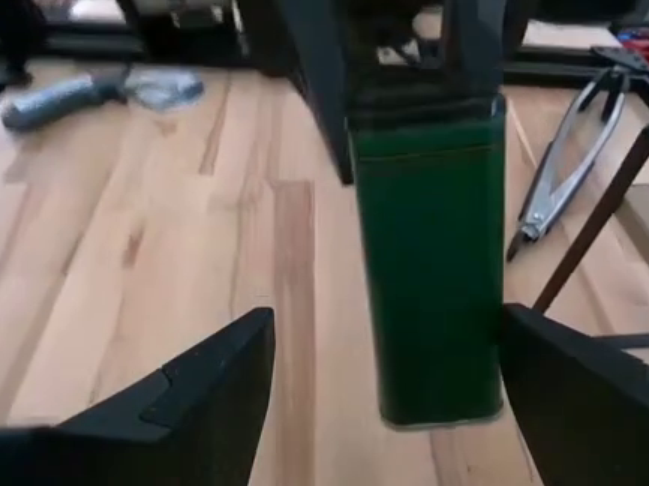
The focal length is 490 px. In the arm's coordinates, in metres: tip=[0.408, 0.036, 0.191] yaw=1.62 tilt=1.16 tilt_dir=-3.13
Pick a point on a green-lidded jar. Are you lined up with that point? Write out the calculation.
Green-lidded jar: at (426, 143)
Spot straight below the gripper: (391, 326)
Offset right in the image ≈ 0.002 m
Offset up in the image ≈ 0.015 m
Image right, in the arm's axes = (cos(yaw), sin(yaw)) = (cos(1.62), sin(1.62)) = (-0.049, 0.999)
Image up, in the arm's axes = (-sin(yaw), cos(yaw)) = (-0.999, -0.049)
Move = offset right × image right + offset up × image up = 0.002 × (-0.049, 0.999) + 0.015 × (-0.999, -0.049) = (-0.015, 0.001) m
Goal = tip + move = (0.408, 0.036) + (-0.015, 0.001) = (0.393, 0.037) m
Length of the move = √((-0.015)² + 0.001²) = 0.015 m
Lined up (within 0.02 m)? 0.015 < 0.02, so yes
